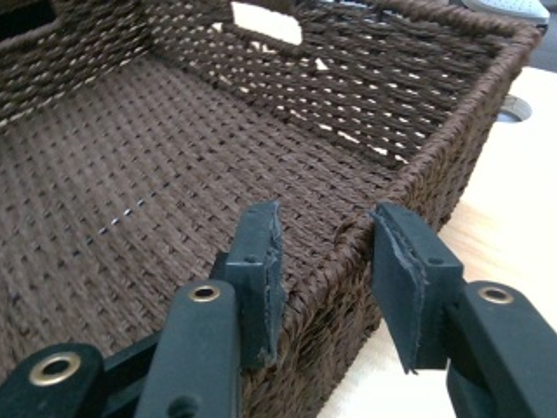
- So how far away from us is the spot at (354, 124) in this picture? Roughly is fine.
- 28 cm
- the spot at (60, 44) or the spot at (253, 192) nearer to camera
- the spot at (253, 192)
- the depth at the spot at (361, 37)? Roughly is fine.
- 25 cm
- Tell me how far into the scene the spot at (143, 101) sits, measured from the camera. Roughly is fine.
- 35 cm
- Compute the depth of the spot at (235, 183) in camera coordinates. Roughly is fine.
- 28 cm
- Based on this photo, what's the distance between the spot at (253, 192) and the spot at (354, 124)? Roughly is fine.
- 9 cm
- I want to know how far the spot at (408, 30) is from the camera. Roughly is fine.
- 22 cm
- how far between the spot at (60, 44) and the spot at (408, 30)
Roughly is fine.
- 31 cm
